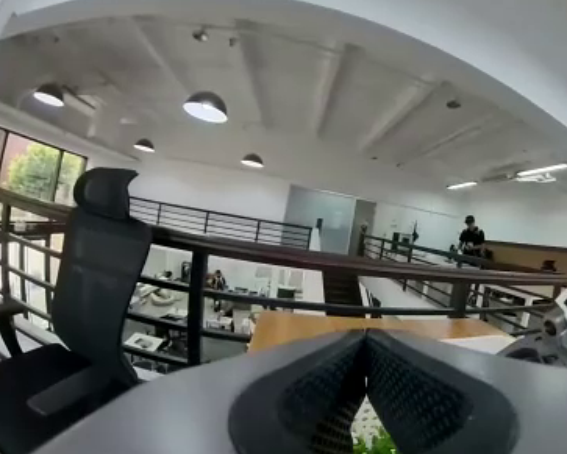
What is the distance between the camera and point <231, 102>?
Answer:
About 206.7in.
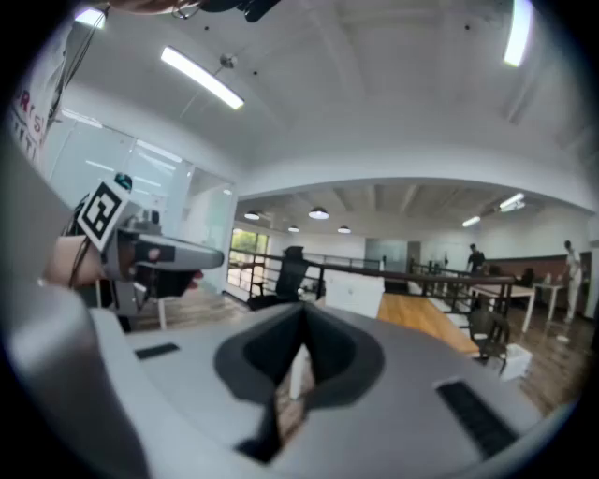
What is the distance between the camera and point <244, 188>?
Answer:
About 115.8in.
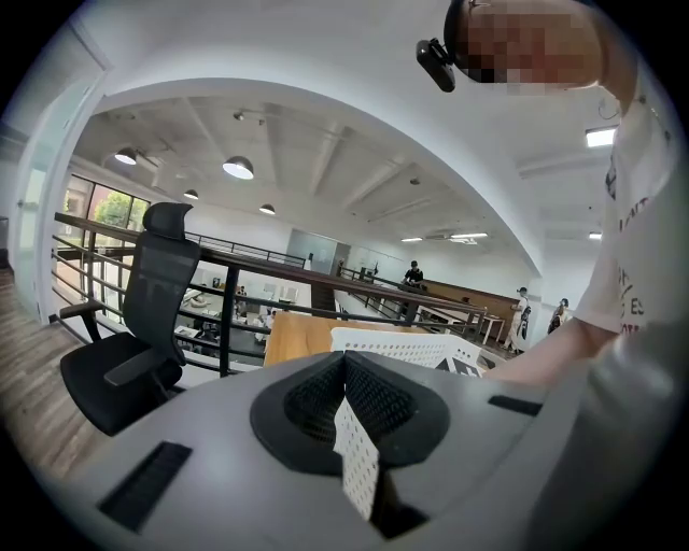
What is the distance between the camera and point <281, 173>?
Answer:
About 185.9in.
